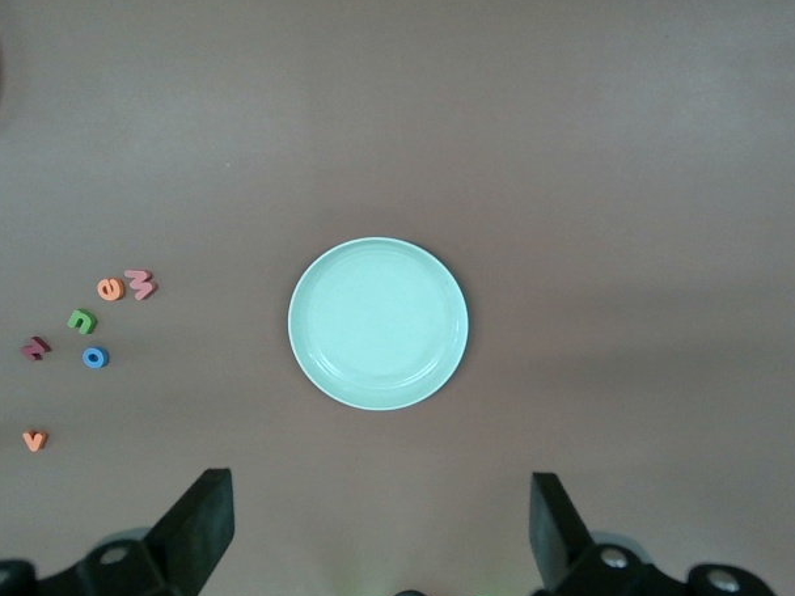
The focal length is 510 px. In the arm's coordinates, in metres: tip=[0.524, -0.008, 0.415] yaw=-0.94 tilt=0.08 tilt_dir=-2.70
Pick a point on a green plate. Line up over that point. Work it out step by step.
Green plate: pixel (377, 324)
Where the gripper would land: (411, 282)
Error right in the image ≈ -0.040 m
Error up in the image ≈ -0.049 m
Image right, in the arm's axes = (cos(yaw), sin(yaw)) = (cos(-0.94), sin(-0.94)) = (0.590, -0.808)
Image up, in the arm's axes = (-sin(yaw), cos(yaw)) = (0.808, 0.590)
Move = error right · image right + error up · image up = -0.040 · (0.590, -0.808) + (-0.049) · (0.808, 0.590) = (-0.063, 0.003) m
Target = tip + move = (0.524, -0.008) + (-0.063, 0.003) = (0.461, -0.005) m
Distance to move = √((-0.063)² + 0.003²) = 0.063 m
Lined up already (within 0.02 m)? 0.063 ≥ 0.02, so no
